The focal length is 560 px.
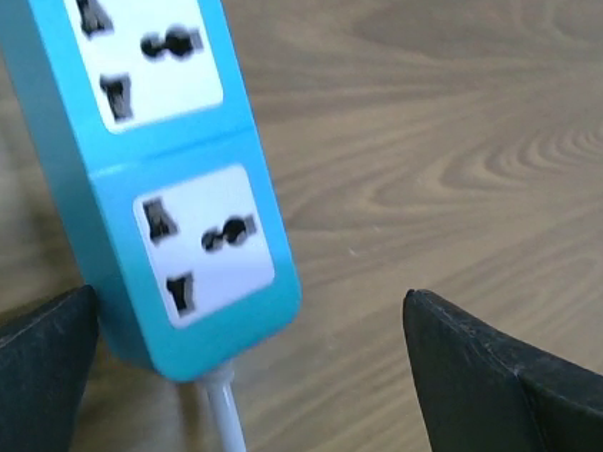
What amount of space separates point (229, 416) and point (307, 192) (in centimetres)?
8.2

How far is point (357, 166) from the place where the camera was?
0.22 metres

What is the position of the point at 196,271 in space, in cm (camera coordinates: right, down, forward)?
(-2.6, 1.1, 13.6)

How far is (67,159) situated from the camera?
127 millimetres

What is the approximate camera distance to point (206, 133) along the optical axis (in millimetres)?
140

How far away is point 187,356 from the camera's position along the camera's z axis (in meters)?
0.13

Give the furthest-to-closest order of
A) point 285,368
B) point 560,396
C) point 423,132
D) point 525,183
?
1. point 525,183
2. point 423,132
3. point 285,368
4. point 560,396

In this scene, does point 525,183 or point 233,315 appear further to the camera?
point 525,183

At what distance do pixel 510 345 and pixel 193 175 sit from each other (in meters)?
0.08

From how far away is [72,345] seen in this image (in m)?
0.13

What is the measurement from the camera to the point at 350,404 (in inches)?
8.42

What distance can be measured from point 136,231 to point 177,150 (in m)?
0.02

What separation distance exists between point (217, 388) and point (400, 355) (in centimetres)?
9.2

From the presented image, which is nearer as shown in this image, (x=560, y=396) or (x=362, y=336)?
(x=560, y=396)

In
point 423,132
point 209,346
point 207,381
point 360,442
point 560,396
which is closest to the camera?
point 560,396

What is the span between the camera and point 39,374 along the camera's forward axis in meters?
0.11

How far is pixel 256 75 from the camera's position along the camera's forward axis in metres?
0.19

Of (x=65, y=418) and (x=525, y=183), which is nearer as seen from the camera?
(x=65, y=418)

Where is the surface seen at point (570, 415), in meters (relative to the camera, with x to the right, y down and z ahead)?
(0.034, 0.024, 0.072)

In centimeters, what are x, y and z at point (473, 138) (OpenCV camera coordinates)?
(8.1, -4.1, 26.8)

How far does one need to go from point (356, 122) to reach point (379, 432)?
0.405ft

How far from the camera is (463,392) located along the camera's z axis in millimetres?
109
